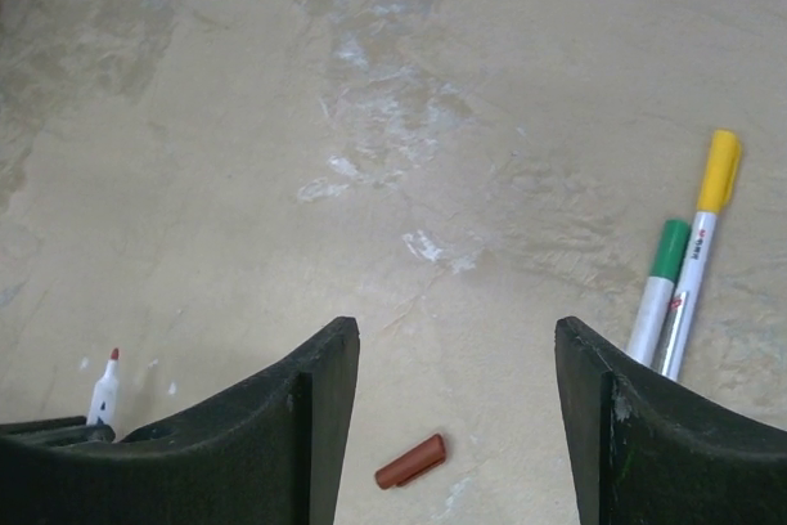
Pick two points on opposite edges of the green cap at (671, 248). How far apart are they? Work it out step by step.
Physical span ≈ 2.9 cm
Edge pixels: (663, 276), (680, 220)
Span in the image = √((680 - 663)² + (276 - 220)²) = 59 px
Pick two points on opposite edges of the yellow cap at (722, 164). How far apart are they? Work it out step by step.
Physical span ≈ 4.1 cm
Edge pixels: (711, 212), (730, 132)
Span in the image = √((730 - 711)² + (212 - 132)²) = 82 px
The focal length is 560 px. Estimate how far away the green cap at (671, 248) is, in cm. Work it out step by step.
Distance = focal length × physical span / span in the image = 560 × 2.9 / 59 = 27.5 cm
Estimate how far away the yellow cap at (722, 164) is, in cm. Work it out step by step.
Distance = focal length × physical span / span in the image = 560 × 4.1 / 82 = 28.0 cm
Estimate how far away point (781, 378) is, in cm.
26.3
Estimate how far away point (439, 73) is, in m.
0.33
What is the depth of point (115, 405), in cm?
32.6
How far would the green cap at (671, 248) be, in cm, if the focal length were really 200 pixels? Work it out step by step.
Distance = focal length × physical span / span in the image = 200 × 2.9 / 59 = 9.8 cm
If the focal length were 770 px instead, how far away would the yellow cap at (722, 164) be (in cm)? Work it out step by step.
Distance = focal length × physical span / span in the image = 770 × 4.1 / 82 = 38.5 cm
